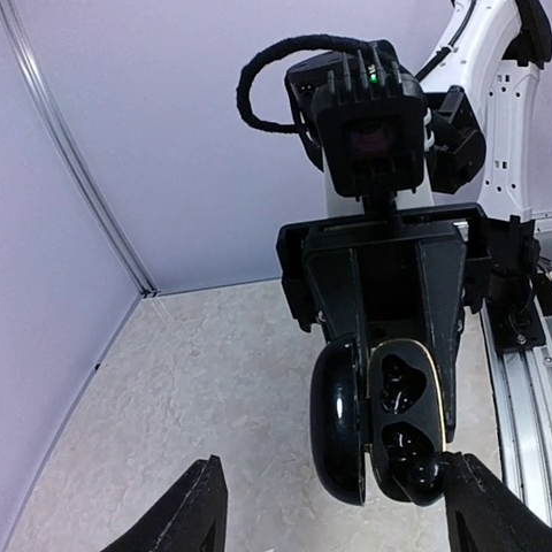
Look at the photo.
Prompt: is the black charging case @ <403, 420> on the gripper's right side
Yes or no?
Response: Yes

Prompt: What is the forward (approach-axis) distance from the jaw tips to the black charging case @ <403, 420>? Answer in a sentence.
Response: The forward offset of the black charging case @ <403, 420> from the gripper's fingertips along the gripper's axis is 0.025 m.

